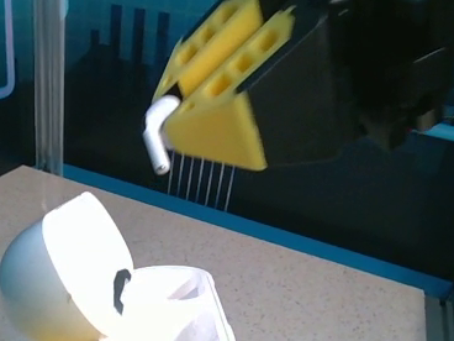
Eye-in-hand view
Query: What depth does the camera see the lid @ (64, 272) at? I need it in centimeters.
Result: 7.4
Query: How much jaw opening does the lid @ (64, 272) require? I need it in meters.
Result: 0.025
